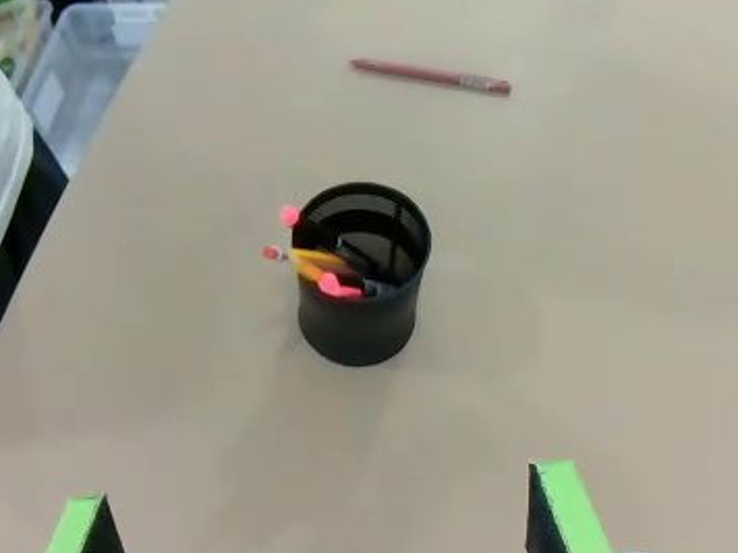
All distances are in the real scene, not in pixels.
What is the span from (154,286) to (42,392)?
11.2cm

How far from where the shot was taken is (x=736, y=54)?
2.244 ft

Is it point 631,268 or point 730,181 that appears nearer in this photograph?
point 631,268

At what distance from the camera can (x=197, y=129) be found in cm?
60.1

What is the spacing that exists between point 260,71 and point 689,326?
1.351 ft

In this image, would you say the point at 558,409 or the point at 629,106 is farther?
the point at 629,106

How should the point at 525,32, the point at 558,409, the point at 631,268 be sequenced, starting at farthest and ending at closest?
the point at 525,32 → the point at 631,268 → the point at 558,409

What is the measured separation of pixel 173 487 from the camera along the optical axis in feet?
1.514

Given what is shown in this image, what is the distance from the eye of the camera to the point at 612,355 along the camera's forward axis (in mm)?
521

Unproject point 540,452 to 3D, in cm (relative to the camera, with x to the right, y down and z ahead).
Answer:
(11.5, 11.7, 48.4)

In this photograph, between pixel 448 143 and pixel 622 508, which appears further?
pixel 448 143

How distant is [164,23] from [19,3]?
121.6 centimetres

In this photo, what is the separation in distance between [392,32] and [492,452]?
15.36 inches

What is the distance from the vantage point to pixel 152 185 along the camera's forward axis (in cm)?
57.2

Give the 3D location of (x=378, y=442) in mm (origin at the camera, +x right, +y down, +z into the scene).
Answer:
(7, 108, 483)

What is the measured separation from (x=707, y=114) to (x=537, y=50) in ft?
0.556

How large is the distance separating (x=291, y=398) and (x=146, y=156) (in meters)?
0.239

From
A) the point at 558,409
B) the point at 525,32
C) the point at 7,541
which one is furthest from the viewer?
the point at 525,32

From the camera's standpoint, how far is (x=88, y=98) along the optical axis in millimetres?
1807

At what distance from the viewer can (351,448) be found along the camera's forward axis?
481mm

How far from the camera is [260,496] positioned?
0.462 metres

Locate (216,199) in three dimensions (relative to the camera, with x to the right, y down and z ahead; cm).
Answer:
(-11.7, -5.9, 56.8)

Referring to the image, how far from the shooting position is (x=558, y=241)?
0.564m
